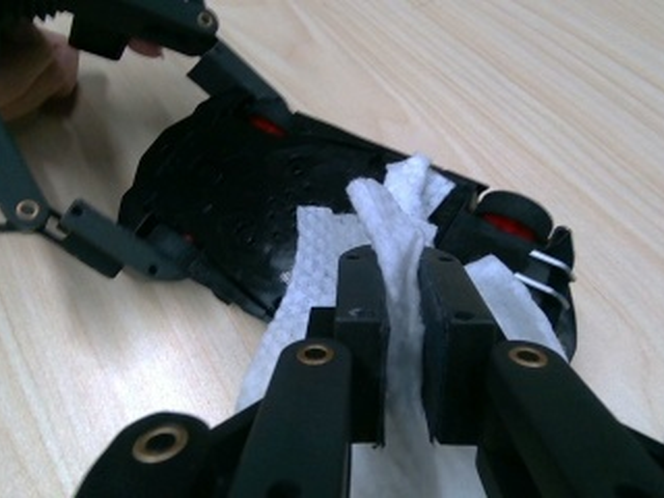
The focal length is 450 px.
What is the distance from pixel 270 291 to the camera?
12.1 centimetres

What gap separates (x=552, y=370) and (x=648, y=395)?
4.02 inches

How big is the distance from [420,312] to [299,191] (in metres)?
0.066

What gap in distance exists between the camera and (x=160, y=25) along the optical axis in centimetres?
15.3

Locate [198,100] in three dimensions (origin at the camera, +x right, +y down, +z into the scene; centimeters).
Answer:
(-6.3, -7.0, 21.5)

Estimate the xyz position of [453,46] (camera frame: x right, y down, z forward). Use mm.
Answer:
(62, -104, 228)

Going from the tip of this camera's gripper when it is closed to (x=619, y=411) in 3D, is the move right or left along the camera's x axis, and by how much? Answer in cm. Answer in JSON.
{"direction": "right", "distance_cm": 7.4}

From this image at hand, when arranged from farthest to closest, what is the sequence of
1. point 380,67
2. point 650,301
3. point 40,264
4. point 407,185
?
point 380,67
point 40,264
point 650,301
point 407,185

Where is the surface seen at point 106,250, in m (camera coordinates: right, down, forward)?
(-0.066, 0.000, 0.134)

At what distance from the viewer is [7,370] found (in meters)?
0.150

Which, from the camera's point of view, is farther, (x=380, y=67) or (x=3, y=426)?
(x=380, y=67)

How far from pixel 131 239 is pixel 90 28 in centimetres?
7.8

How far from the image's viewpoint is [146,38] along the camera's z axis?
15.7 centimetres

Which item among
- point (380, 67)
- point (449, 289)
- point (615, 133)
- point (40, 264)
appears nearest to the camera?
point (449, 289)

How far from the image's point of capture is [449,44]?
0.229m

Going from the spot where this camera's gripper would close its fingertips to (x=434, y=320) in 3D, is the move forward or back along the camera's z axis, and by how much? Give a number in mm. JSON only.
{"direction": "back", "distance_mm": 33}

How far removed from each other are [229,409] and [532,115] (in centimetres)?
17.5

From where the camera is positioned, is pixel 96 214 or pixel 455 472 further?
pixel 96 214

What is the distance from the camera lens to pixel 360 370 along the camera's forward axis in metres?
0.075

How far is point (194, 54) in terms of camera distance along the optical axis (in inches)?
6.49

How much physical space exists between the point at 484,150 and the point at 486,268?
3.87 inches

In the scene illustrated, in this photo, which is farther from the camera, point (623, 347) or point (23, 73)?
point (23, 73)

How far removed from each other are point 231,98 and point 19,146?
0.362ft

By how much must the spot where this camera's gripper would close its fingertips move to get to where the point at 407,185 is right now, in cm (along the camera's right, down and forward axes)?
(0.8, -2.7, 1.6)

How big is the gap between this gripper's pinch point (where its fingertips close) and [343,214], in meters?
0.026

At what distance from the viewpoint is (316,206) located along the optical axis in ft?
0.431

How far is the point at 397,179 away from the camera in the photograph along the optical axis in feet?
0.430
